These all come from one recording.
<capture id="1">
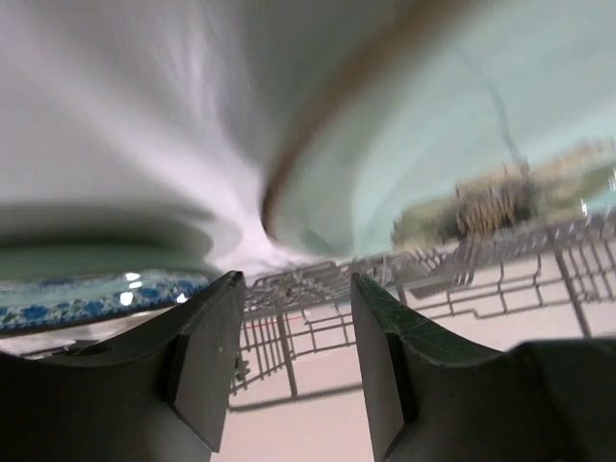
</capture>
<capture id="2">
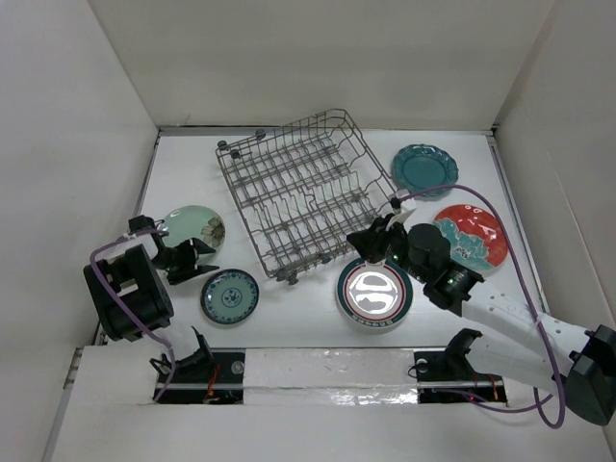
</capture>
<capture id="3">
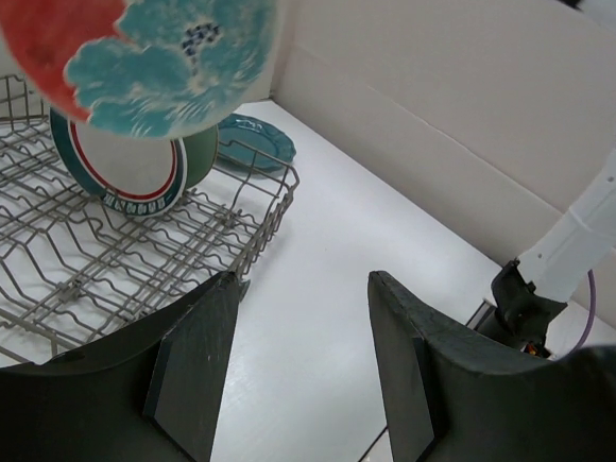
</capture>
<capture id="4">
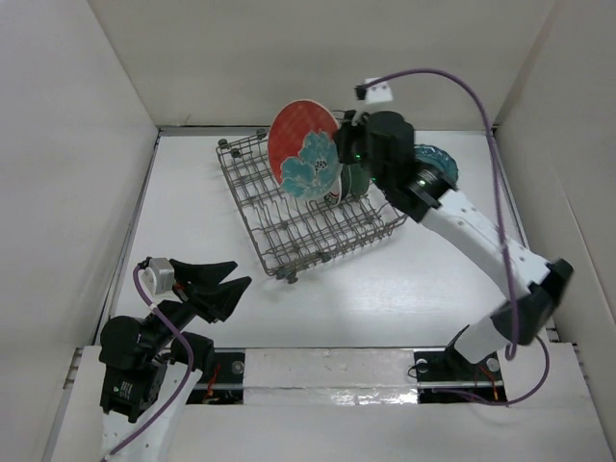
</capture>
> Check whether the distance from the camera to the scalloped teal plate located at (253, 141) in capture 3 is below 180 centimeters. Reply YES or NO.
YES
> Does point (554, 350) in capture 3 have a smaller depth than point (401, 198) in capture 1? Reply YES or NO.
NO
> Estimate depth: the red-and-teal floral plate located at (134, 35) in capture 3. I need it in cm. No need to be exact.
34 centimeters
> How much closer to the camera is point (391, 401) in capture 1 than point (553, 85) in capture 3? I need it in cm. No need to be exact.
64 centimeters
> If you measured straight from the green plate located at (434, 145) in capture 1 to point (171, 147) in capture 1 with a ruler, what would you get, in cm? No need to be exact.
7 centimeters
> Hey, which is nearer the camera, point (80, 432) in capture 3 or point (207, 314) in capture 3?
point (80, 432) in capture 3
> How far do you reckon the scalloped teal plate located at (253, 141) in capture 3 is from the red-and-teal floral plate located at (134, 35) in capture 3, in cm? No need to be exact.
53 centimeters
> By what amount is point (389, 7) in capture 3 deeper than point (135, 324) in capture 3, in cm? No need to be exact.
76 centimeters
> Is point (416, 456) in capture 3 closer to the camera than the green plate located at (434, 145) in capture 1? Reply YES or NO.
YES
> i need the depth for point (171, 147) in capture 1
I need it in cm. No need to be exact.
8 centimeters
